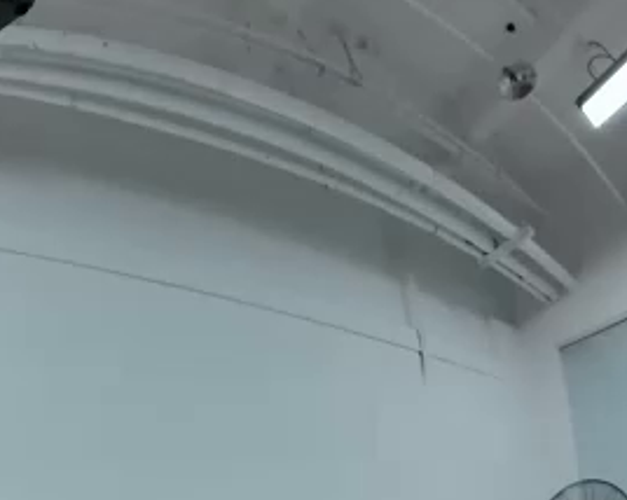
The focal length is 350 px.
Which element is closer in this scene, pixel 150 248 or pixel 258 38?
pixel 150 248

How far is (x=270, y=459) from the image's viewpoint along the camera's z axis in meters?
1.141

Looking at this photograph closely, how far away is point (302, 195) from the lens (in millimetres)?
2146

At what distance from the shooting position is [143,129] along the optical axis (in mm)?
1794

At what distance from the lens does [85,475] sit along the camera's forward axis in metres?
0.745

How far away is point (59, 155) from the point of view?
4.568ft

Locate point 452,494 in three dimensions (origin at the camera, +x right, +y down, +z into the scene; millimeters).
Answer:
(783, 1112, 1581)

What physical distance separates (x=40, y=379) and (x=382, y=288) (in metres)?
1.736

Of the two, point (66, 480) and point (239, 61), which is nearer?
point (66, 480)

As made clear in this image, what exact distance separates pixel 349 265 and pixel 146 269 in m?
1.097

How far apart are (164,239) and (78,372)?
27.27 inches

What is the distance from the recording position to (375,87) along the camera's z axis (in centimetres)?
212.9

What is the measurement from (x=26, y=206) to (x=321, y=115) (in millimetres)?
1250

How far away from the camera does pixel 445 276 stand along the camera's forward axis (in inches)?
100.22

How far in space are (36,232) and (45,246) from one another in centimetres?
8.4

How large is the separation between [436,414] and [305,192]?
4.522 feet

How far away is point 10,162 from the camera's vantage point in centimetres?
122.6

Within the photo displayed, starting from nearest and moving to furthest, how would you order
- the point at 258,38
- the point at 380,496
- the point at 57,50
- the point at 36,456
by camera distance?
the point at 36,456 → the point at 57,50 → the point at 380,496 → the point at 258,38

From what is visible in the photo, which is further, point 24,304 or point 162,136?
point 162,136

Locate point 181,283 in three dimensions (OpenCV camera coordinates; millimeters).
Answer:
(-508, 122, 1340)

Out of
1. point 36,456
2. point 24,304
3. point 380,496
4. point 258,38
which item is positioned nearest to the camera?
point 36,456

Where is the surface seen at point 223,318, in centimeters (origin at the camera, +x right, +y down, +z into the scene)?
(-34.1, 26.5, 135.9)

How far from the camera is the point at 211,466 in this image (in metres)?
1.003
